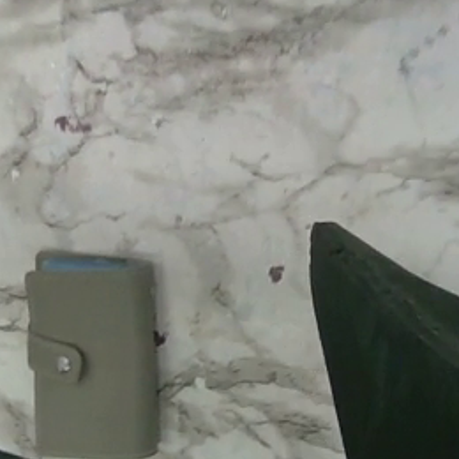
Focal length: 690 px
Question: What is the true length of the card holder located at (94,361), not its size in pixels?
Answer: approx. 11.1 cm

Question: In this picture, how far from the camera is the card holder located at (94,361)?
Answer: approx. 37.9 cm

